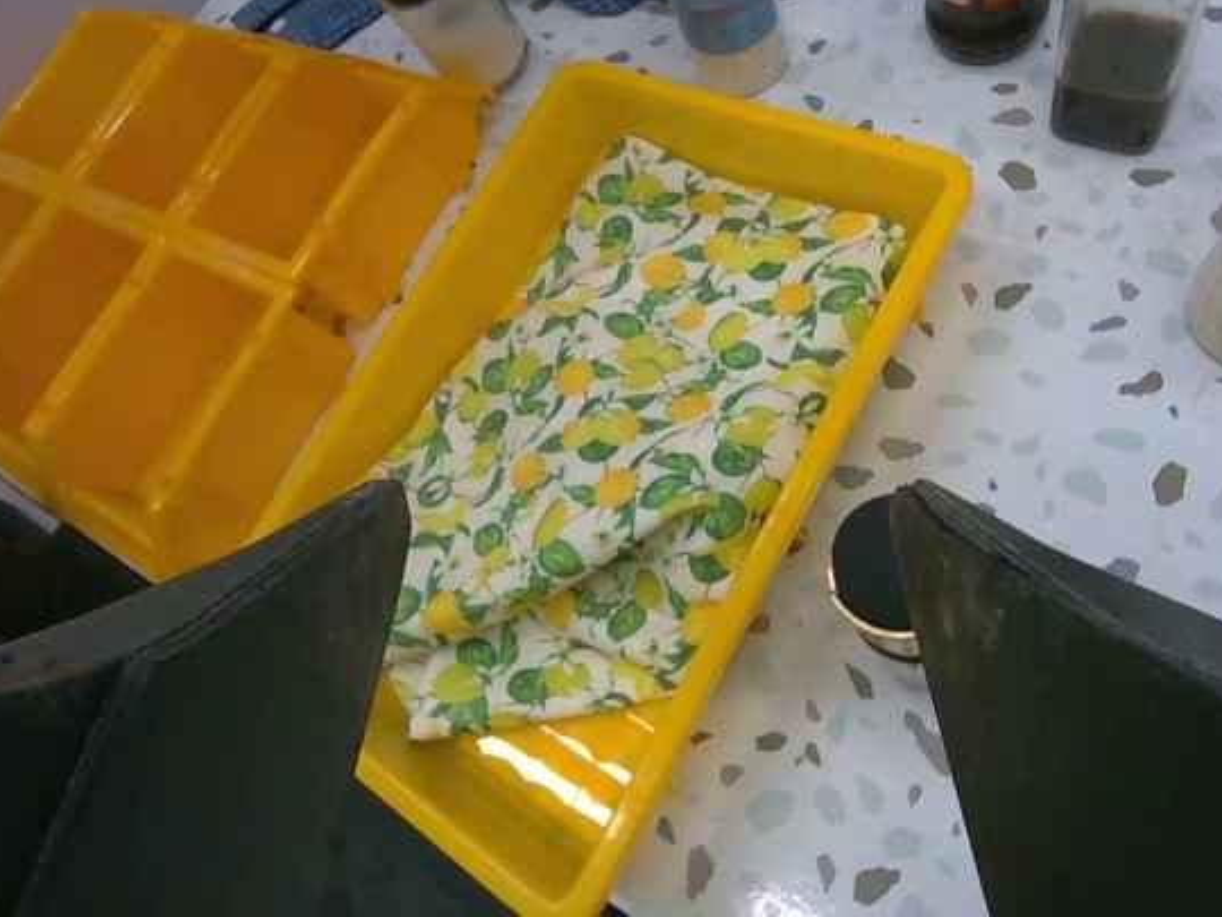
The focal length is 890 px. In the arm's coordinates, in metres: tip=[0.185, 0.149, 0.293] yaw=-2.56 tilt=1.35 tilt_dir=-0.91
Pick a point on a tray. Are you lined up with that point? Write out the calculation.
Tray: pixel (541, 804)
Going straight down, the gripper lands at: (858, 698)
Gap right in the picture ≈ -0.148 m
Gap up in the picture ≈ -0.043 m
Picture right, in the arm's axes = (cos(yaw), sin(yaw)) = (cos(-2.56), sin(-2.56)) = (-0.836, -0.549)
Picture up, in the arm's axes = (-sin(yaw), cos(yaw)) = (0.549, -0.836)
Move = gap right · picture right + gap up · picture up = -0.148 · (-0.836, -0.549) + (-0.043) · (0.549, -0.836) = (0.100, 0.117) m
Goal = tip + move = (0.185, 0.149) + (0.100, 0.117) = (0.285, 0.266) m
Distance to move = √(0.100² + 0.117²) = 0.154 m
Lined up (within 0.02 m)? 0.154 ≥ 0.02, so no
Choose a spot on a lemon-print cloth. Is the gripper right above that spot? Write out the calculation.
Lemon-print cloth: pixel (598, 463)
Going straight down, the gripper lands at: (858, 698)
Gap right in the picture ≈ -0.102 m
Gap up in the picture ≈ 0.100 m
Picture right, in the arm's axes = (cos(yaw), sin(yaw)) = (cos(-2.56), sin(-2.56)) = (-0.836, -0.549)
Picture up, in the arm's axes = (-sin(yaw), cos(yaw)) = (0.549, -0.836)
Move = gap right · picture right + gap up · picture up = -0.102 · (-0.836, -0.549) + 0.100 · (0.549, -0.836) = (0.140, -0.028) m
Goal = tip + move = (0.185, 0.149) + (0.140, -0.028) = (0.325, 0.121) m
Distance to move = √(0.140² + (-0.028)²) = 0.143 m
Lined up (within 0.02 m)? 0.143 ≥ 0.02, so no
